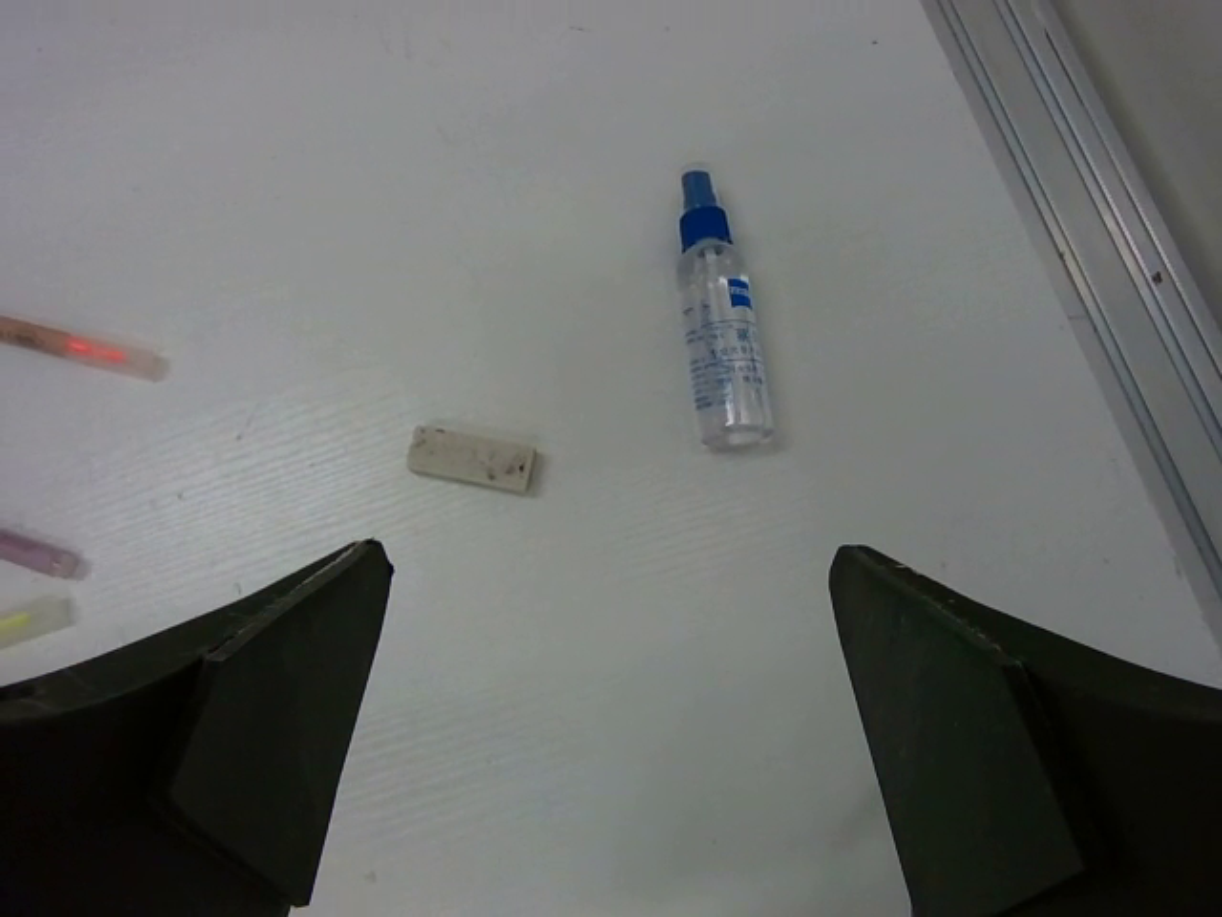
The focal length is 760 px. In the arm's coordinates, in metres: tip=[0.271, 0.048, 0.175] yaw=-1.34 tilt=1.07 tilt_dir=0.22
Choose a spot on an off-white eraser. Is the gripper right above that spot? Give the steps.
Off-white eraser: pixel (443, 453)
Going straight down, the gripper lands at: (608, 594)
Error right in the picture ≈ -0.070 m
Error up in the picture ≈ 0.060 m
Picture right, in the arm's axes = (cos(yaw), sin(yaw)) = (cos(-1.34), sin(-1.34)) = (0.229, -0.973)
Picture up, in the arm's axes = (-sin(yaw), cos(yaw)) = (0.973, 0.229)
Move = error right * picture right + error up * picture up = -0.070 * (0.229, -0.973) + 0.060 * (0.973, 0.229) = (0.042, 0.082) m
Goal = tip + move = (0.271, 0.048) + (0.042, 0.082) = (0.313, 0.130) m
Length of the move = sqrt(0.042^2 + 0.082^2) = 0.092 m
Lined up (within 0.02 m)? 0.092 >= 0.02, so no
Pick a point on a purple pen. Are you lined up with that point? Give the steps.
Purple pen: pixel (35, 554)
Going straight down, the gripper lands at: (608, 594)
Error right in the picture ≈ -0.249 m
Error up in the picture ≈ 0.016 m
Picture right, in the arm's axes = (cos(yaw), sin(yaw)) = (cos(-1.34), sin(-1.34)) = (0.229, -0.973)
Picture up, in the arm's axes = (-sin(yaw), cos(yaw)) = (0.973, 0.229)
Move = error right * picture right + error up * picture up = -0.249 * (0.229, -0.973) + 0.016 * (0.973, 0.229) = (-0.041, 0.246) m
Goal = tip + move = (0.271, 0.048) + (-0.041, 0.246) = (0.230, 0.294) m
Length of the move = sqrt((-0.041)^2 + 0.246^2) = 0.249 m
Lined up (within 0.02 m)? 0.249 >= 0.02, so no
